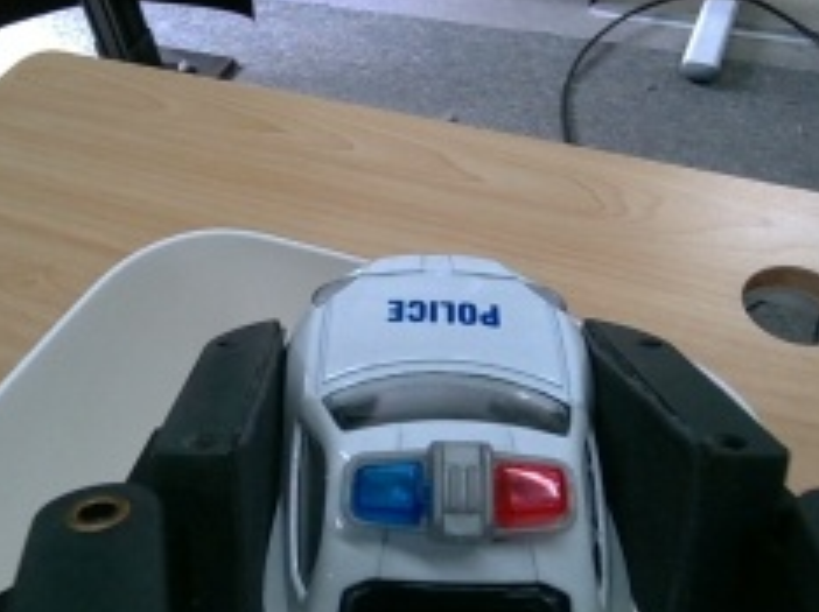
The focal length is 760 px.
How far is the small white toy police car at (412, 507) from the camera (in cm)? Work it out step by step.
Real span: about 3.5 cm
Endpoints: (281, 507), (603, 507)
Apparent span = 603 - 281 = 322 px
Distance = focal length * real span / apparent span = 760 * 3.5 / 322 = 8.3 cm
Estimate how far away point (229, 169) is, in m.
0.47
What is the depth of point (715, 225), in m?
0.40
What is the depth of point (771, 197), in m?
0.41
